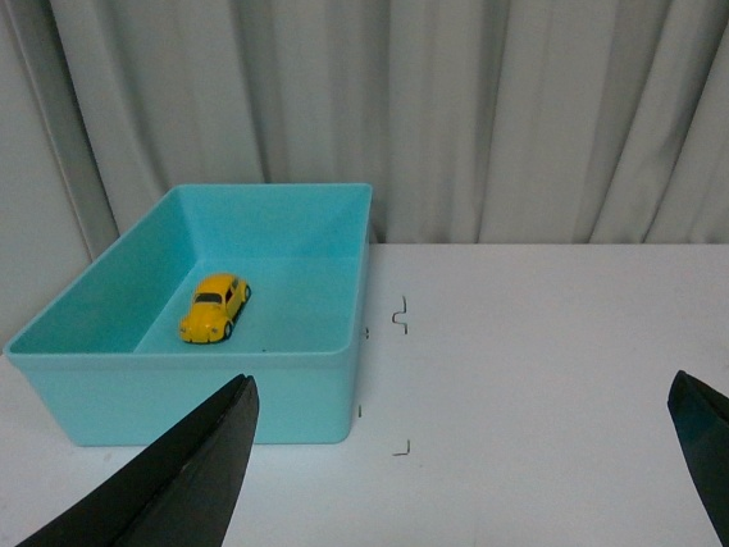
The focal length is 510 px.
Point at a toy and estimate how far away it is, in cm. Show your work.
Position in the image: (221, 296)
Endpoints: (198, 343), (231, 274)
Size in the image = sqrt((231 - 198)^2 + (343 - 274)^2) = 76 px
Physical size: about 7.7 cm
Distance from the camera = focal length * physical size / size in the image = 510 * 7.7 / 76 = 51.7 cm
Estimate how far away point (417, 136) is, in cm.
58.2
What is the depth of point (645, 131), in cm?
58.6
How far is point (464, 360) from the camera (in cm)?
48.9
